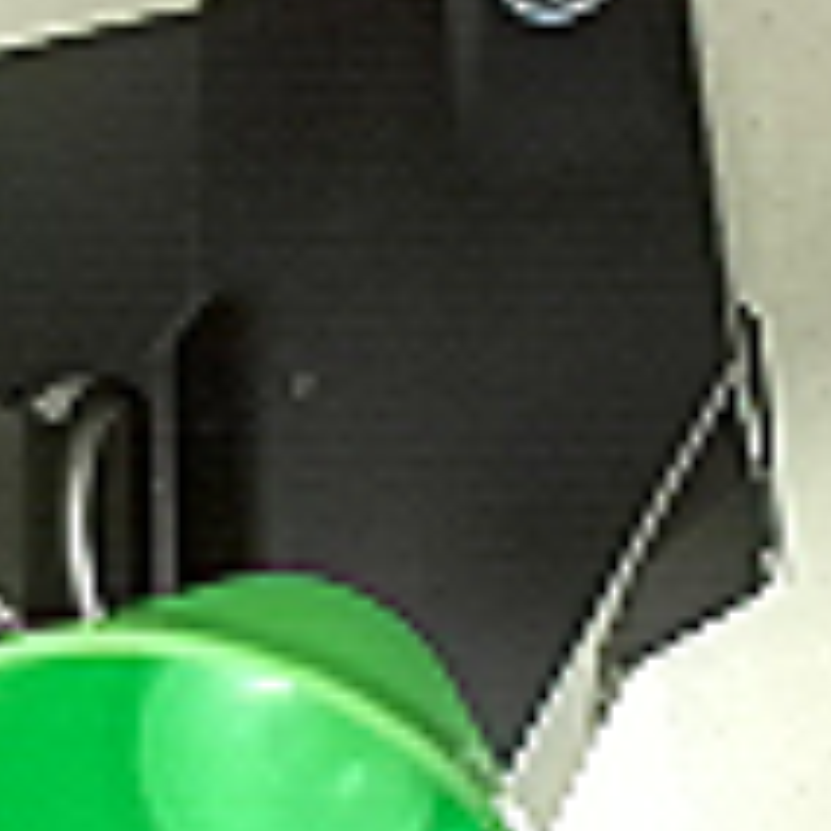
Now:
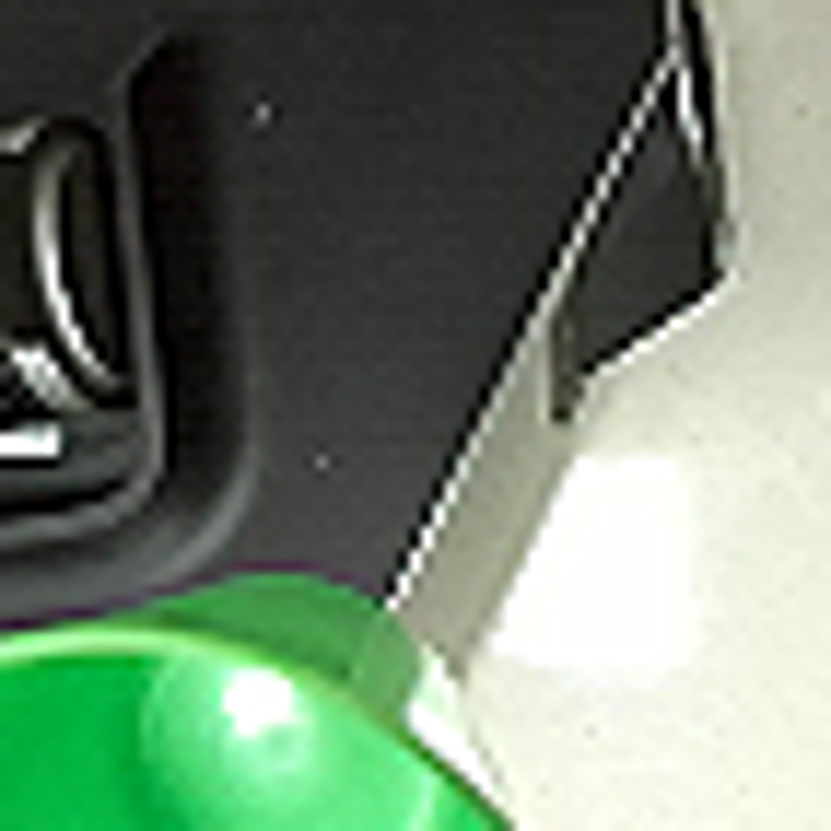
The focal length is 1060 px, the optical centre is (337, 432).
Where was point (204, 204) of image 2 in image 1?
[242, 472]
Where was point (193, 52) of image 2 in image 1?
[238, 311]
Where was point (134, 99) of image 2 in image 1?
[180, 363]
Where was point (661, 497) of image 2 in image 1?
[680, 784]
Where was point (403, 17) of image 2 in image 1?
[461, 302]
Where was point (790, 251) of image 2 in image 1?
[817, 535]
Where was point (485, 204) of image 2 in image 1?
[539, 502]
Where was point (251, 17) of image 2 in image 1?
[305, 286]
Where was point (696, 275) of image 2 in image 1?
[745, 578]
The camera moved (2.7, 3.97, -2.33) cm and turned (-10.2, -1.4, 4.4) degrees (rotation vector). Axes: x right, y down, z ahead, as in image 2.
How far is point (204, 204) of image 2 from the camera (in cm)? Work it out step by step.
In image 1: (242, 472)
Lens distortion: small
Corrected for the turn = (242, 472) rotated by (10.2, 1.4, -4.4) degrees = (263, 289)
Parallax in y = 289 - 204 = 85 px
Pixels from centre = 289 - 432 = -143 px
Depth = (focal length * move down - pixels from centre * move ahead) / parallax = (1060 * 3.97 - (-143) * (-2.33)) / 85 = (4208.2 - 333.19) / 85 = 3875.01 / 85 = 45.6 cm
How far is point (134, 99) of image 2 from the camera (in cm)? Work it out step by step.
In image 1: (180, 363)
Lens distortion: small
Corrected for the turn = (180, 363) rotated by (10.2, 1.4, -4.4) degrees = (190, 182)
Parallax in y = 182 - 99 = 83 px
Pixels from centre = 182 - 432 = -250 px
Depth = (focal length * move down - pixels from centre * move ahead) / parallax = (1060 * 3.97 - (-250) * (-2.33)) / 83 = (4208.2 - 582.5) / 83 = 3625.7 / 83 = 43.7 cm
